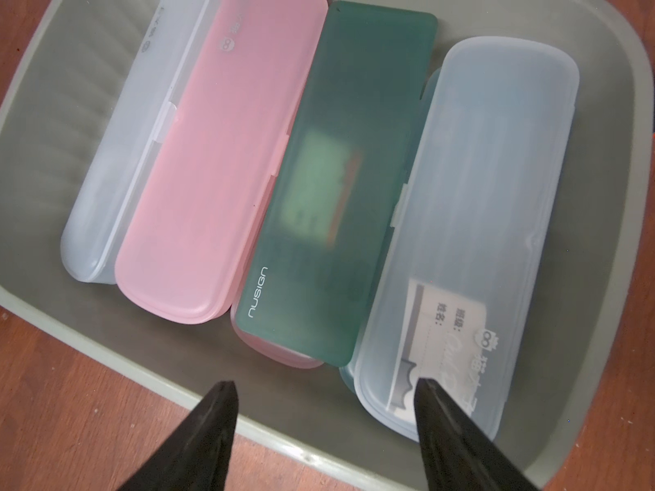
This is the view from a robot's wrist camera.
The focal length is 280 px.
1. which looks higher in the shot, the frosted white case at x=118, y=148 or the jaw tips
The frosted white case at x=118, y=148
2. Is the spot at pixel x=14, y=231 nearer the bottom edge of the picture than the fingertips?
No
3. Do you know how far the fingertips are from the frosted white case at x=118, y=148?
Around 20.6 cm
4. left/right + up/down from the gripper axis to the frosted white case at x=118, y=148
Left 14.8 cm, up 5.7 cm
